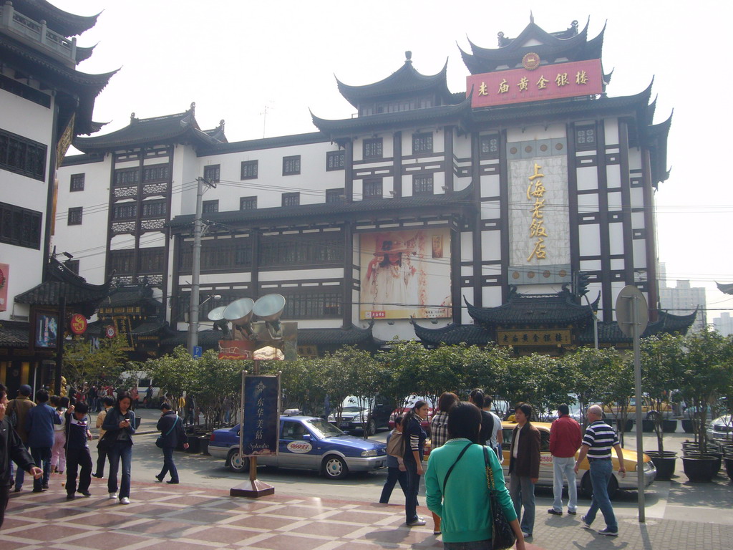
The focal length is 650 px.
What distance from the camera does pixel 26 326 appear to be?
21.2m

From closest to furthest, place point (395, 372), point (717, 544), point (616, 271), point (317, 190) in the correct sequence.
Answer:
point (717, 544) → point (395, 372) → point (616, 271) → point (317, 190)

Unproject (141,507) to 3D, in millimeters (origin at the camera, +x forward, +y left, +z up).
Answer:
(9961, 3454, -3563)

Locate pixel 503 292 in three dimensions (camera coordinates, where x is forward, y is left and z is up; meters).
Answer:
(34.69, -7.32, -0.94)

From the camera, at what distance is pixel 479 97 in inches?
1454

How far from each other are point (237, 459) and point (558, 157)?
25821 millimetres

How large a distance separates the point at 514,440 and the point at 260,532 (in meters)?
3.55

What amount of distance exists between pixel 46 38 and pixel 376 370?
16.0 metres

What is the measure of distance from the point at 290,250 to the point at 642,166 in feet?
66.3

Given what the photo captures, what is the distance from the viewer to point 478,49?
1491 inches

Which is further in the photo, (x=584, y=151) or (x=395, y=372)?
(x=584, y=151)

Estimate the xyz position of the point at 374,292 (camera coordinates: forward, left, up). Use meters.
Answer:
(36.91, -0.47, -1.00)

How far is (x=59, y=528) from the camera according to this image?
27.7ft

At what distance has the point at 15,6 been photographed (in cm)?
2308

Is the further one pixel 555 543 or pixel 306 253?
pixel 306 253

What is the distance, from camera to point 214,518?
9164 mm

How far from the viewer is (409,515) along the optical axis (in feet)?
29.0

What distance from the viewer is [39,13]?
78.8 ft

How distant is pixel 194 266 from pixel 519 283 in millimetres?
17122

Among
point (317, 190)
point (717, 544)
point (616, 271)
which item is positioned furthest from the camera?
point (317, 190)

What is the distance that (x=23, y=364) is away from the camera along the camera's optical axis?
21672 millimetres

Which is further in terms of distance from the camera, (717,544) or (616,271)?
(616,271)

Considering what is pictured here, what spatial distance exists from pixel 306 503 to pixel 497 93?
3087cm
